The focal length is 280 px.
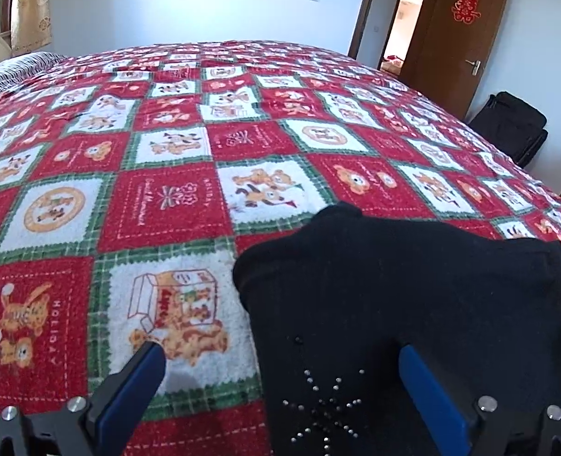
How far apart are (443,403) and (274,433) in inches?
2.60

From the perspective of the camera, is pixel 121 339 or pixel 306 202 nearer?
pixel 121 339

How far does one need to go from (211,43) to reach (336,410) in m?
1.34

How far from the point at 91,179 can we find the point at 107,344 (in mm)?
148

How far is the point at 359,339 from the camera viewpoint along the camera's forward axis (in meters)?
0.12

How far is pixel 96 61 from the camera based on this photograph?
0.68 metres

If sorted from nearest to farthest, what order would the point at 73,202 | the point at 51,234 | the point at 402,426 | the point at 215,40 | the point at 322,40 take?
the point at 402,426 < the point at 51,234 < the point at 73,202 < the point at 215,40 < the point at 322,40

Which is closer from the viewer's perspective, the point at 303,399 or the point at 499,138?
the point at 303,399

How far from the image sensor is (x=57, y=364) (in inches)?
3.52

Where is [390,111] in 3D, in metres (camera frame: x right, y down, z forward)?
(0.215, -0.237, 0.498)

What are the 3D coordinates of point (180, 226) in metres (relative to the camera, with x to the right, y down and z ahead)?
(-0.063, -0.002, 0.172)

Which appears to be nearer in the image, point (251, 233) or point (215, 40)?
point (251, 233)

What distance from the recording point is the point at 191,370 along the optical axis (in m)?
0.11

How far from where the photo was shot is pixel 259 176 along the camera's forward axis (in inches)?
8.97

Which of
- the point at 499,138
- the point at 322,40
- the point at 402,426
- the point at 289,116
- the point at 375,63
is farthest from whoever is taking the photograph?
the point at 375,63

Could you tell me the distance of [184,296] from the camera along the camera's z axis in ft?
0.44

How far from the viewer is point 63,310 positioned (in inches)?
4.32

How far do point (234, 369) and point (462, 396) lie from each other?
95 millimetres

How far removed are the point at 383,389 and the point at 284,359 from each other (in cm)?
4.7

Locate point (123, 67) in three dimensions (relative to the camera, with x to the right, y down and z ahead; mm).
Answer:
(-347, -375, 487)

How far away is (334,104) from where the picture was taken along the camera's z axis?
42.6 cm

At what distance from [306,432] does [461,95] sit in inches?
108.02

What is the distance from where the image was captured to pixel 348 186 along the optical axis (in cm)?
23.3
